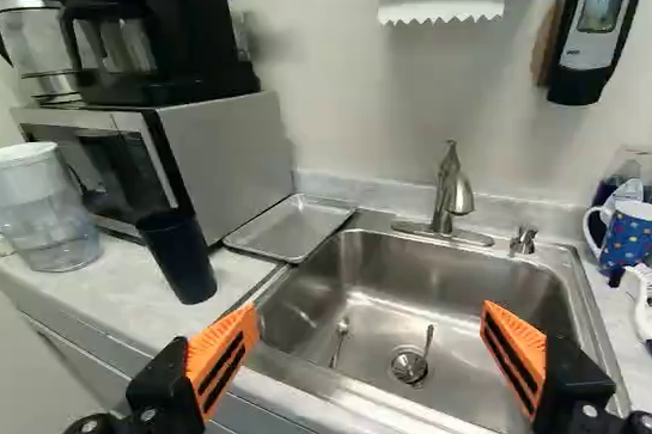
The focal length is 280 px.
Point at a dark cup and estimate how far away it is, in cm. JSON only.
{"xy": [177, 257], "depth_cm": 47.7}
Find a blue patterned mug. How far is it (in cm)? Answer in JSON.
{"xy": [634, 236], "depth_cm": 52.0}
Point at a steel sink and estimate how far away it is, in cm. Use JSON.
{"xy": [421, 281], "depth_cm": 76.2}
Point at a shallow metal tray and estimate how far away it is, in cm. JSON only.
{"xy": [288, 226], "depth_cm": 78.7}
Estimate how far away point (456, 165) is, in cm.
63.6
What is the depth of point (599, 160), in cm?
62.5
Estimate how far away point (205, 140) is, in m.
0.595
